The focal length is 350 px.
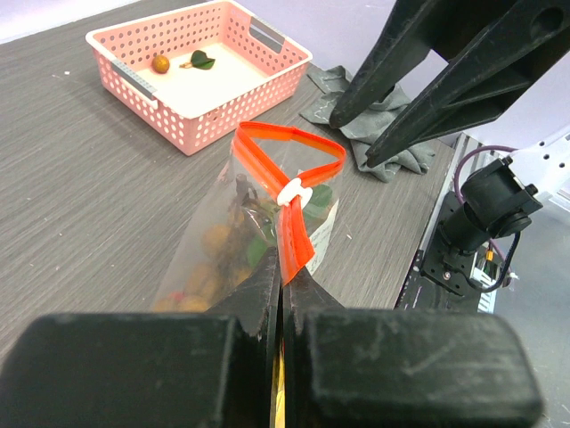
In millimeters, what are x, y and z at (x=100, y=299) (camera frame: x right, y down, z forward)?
(-193, 87, 362)

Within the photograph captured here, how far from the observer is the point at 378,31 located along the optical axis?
685 mm

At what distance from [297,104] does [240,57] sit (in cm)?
15.3

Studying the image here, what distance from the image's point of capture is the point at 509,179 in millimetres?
428

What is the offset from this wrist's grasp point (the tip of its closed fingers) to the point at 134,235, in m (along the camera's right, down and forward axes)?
(-0.176, 0.007, 0.264)

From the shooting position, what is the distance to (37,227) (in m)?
0.387

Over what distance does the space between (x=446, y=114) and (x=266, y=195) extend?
0.094 meters

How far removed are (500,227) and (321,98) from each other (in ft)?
1.274

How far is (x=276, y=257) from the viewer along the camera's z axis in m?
0.131

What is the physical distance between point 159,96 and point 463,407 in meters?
0.474

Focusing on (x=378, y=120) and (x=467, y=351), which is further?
(x=378, y=120)

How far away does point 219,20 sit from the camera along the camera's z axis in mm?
655

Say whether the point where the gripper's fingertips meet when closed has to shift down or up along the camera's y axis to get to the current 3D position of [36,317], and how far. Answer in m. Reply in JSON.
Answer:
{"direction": "down", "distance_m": 0.082}

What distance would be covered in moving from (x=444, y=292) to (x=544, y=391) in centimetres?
16.4

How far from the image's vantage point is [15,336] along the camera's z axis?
1.058ft

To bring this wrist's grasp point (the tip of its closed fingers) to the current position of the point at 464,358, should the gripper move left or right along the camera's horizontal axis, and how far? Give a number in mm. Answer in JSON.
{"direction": "right", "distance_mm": 19}

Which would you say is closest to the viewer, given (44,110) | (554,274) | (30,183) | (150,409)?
(150,409)

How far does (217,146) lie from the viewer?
0.532 m

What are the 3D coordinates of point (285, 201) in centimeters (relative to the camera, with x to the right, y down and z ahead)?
(0.0, -0.6, 15.2)

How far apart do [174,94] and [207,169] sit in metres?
0.167

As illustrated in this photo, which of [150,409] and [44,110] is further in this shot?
[44,110]

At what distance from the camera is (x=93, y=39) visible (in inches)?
18.39

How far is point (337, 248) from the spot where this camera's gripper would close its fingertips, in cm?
34.4

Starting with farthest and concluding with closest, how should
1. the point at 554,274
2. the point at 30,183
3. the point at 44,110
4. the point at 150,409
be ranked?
the point at 554,274, the point at 44,110, the point at 30,183, the point at 150,409

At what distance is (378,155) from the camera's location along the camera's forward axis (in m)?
0.157

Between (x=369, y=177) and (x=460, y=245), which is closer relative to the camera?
(x=460, y=245)

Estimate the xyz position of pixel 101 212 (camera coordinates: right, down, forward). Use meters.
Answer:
(-0.222, -0.004, 0.418)
